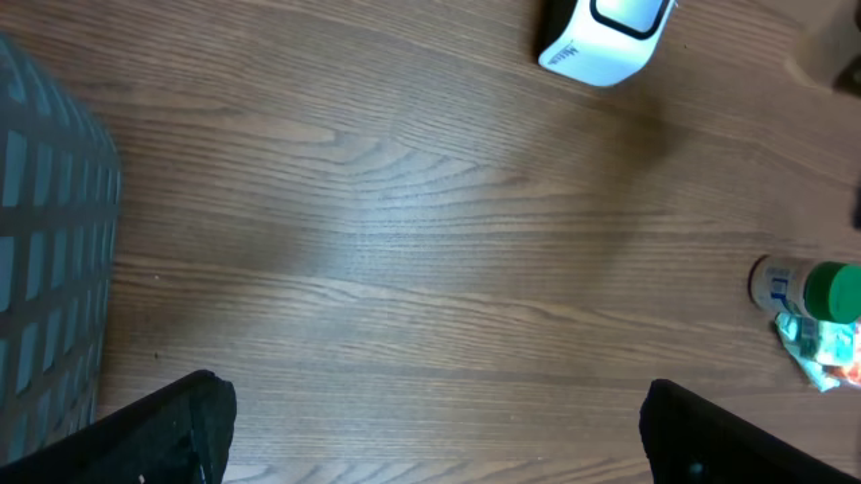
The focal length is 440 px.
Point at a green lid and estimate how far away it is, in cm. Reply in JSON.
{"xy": [832, 288], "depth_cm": 45.3}
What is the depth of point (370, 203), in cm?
37.5
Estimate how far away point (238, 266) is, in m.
0.345
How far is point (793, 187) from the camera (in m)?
0.545
